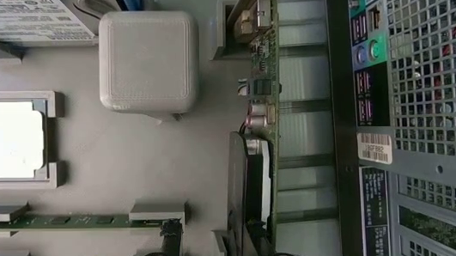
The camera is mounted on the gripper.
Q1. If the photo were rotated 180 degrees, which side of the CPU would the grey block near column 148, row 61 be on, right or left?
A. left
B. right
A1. A.

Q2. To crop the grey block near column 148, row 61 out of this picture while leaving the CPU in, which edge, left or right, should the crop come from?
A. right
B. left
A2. A.

